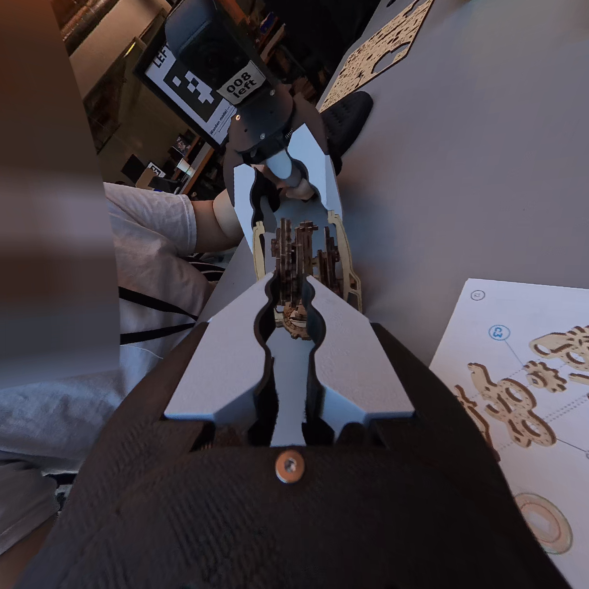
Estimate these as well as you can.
The cut-out wooden sheet @ <376, 48> is how far from the camera? A rough figure will do. Don't use digits.
Answer:
Four hundred twenty-one millimetres
Work out how far pixel <293, 190> is from the camera's viewpoint. A rough figure will do. Don't use digits.
Answer:
Two hundred eighty-six millimetres
hey which is further back, pixel <47, 443> or pixel <269, 400>
Answer:
Pixel <47, 443>
From this vantage point, how far off is pixel <84, 6>? A rough figure will do. Don't use digits.
Answer:
Three thousand six hundred thirty-four millimetres
Pixel <202, 121> — depth? A rough figure will do. Don't use digits.
Answer:
Eight hundred thirty-one millimetres
Checking: how far is pixel <103, 24> from my camera right now? A rough figure will do. Don't use digits.
Answer:
Four thousand fifty-one millimetres
From where this photo was taken, how far away is pixel <309, 110>? A rough figure will do. Don't use digits.
Answer:
Two hundred sixteen millimetres
Between the cut-out wooden sheet @ <376, 48> and pixel <269, 400>, what's the distance? A rough figure will do. Don't use digits.
Answer:
Five hundred seventy-five millimetres
